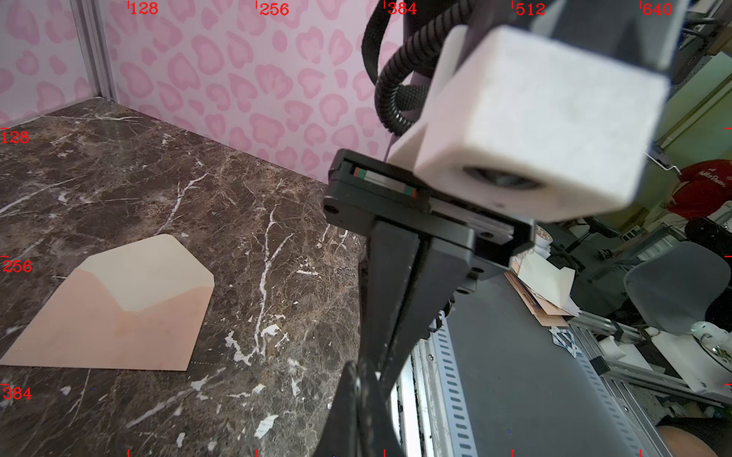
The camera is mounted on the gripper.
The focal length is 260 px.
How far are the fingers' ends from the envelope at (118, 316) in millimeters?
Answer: 361 millimeters, roughly.
